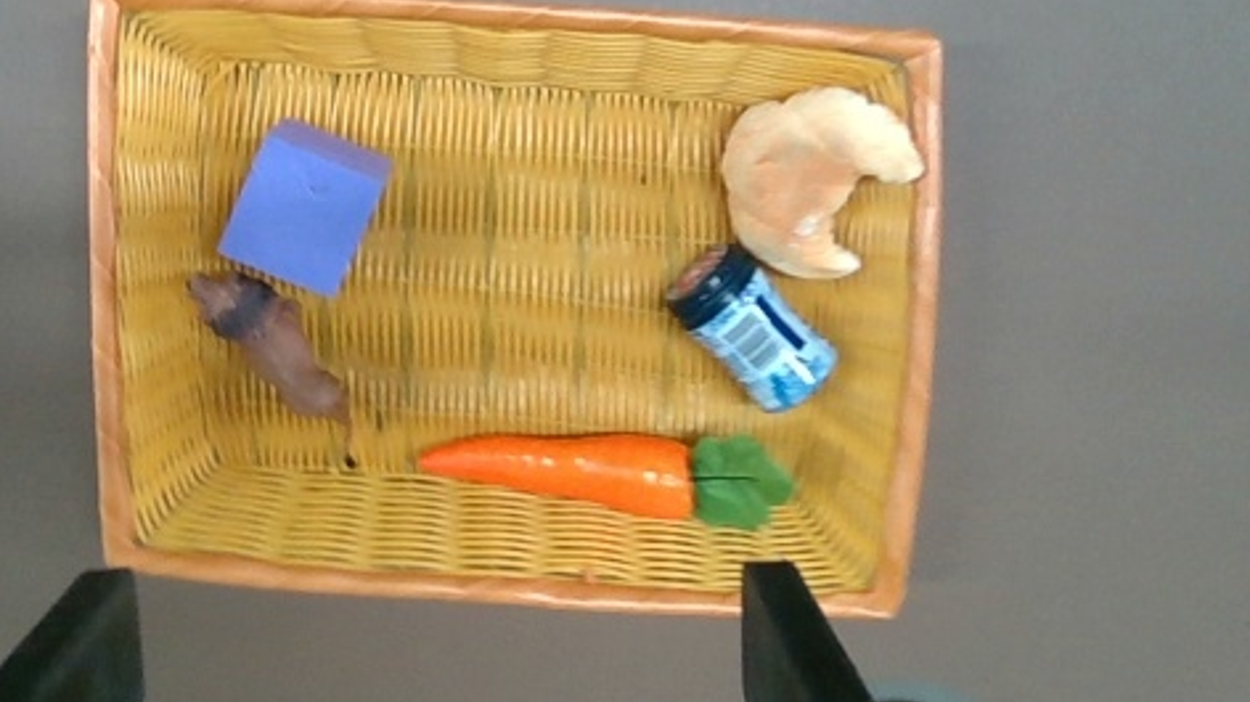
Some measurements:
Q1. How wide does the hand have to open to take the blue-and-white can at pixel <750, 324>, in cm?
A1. About 4.3 cm

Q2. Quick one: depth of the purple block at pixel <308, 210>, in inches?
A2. About 18.8 in

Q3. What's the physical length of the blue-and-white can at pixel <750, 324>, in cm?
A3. About 8.1 cm

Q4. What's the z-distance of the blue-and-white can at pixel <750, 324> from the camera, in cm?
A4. About 50.1 cm

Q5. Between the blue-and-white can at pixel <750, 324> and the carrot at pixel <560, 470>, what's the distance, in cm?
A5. About 12.5 cm

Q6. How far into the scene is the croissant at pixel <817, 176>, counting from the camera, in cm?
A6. About 48.2 cm

